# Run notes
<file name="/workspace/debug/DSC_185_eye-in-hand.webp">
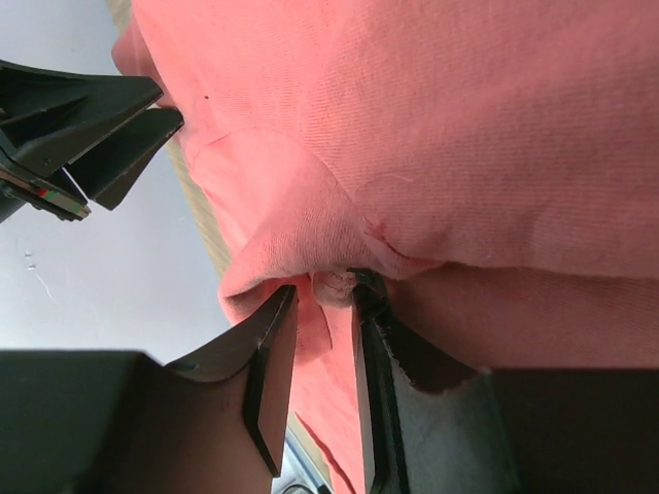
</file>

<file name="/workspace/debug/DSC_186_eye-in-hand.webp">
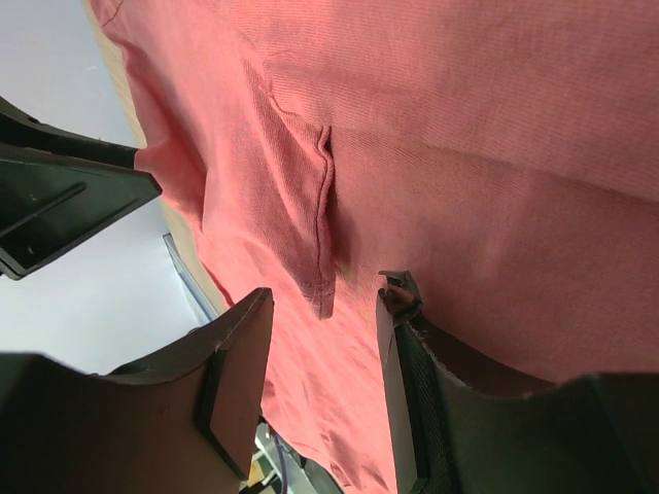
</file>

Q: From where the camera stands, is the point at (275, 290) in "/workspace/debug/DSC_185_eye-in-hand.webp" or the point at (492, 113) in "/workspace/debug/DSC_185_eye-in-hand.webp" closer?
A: the point at (492, 113) in "/workspace/debug/DSC_185_eye-in-hand.webp"
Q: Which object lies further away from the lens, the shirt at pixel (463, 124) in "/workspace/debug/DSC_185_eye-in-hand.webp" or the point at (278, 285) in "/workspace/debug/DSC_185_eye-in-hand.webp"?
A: the point at (278, 285) in "/workspace/debug/DSC_185_eye-in-hand.webp"
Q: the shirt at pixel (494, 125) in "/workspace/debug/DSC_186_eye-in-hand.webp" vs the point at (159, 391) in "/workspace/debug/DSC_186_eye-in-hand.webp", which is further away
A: the shirt at pixel (494, 125) in "/workspace/debug/DSC_186_eye-in-hand.webp"
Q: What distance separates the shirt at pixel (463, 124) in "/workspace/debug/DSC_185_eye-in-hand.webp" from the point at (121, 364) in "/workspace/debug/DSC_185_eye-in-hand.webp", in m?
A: 0.059 m
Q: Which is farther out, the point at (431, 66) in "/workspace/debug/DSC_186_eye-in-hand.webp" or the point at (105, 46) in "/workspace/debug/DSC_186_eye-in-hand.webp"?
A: the point at (105, 46) in "/workspace/debug/DSC_186_eye-in-hand.webp"
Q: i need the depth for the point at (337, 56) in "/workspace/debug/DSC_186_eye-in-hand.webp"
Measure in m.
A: 0.099 m
